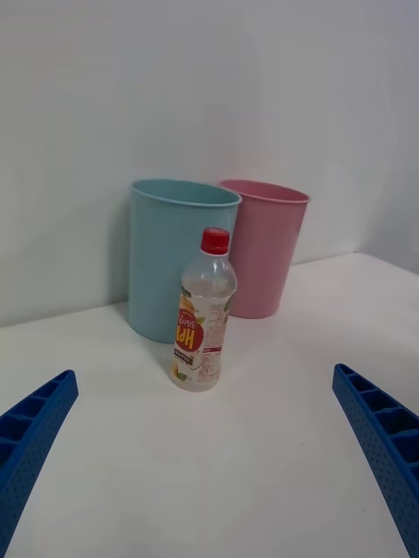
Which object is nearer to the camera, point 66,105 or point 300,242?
point 66,105

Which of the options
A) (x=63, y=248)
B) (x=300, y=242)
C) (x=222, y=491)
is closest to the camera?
(x=222, y=491)

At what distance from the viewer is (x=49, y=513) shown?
0.286m

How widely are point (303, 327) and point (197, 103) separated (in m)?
0.427

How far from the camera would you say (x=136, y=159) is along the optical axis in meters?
0.534

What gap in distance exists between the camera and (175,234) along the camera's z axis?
1.486 feet

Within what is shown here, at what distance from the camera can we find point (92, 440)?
0.358 metres

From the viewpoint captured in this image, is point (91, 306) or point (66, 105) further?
point (91, 306)

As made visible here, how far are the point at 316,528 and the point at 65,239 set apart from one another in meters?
0.475

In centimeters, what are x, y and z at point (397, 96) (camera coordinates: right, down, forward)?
(48.3, -47.1, 86.6)

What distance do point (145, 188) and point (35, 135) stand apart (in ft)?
0.535

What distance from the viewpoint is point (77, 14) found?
41.2cm

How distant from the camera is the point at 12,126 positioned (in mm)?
422

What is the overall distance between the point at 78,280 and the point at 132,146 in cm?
23.0

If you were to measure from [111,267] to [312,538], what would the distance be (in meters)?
0.461

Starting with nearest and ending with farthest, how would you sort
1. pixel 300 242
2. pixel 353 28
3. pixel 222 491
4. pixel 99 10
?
pixel 222 491, pixel 99 10, pixel 353 28, pixel 300 242

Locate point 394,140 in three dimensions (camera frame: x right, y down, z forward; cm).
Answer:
(51.7, -39.0, 94.7)

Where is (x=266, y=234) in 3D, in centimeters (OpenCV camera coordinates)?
(9.6, -7.5, 56.4)

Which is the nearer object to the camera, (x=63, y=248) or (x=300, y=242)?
(x=63, y=248)

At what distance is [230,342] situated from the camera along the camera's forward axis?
56.1cm

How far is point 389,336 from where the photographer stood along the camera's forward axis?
636 millimetres

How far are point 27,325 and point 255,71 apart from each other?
56.6cm

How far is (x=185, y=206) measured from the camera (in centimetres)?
43.4
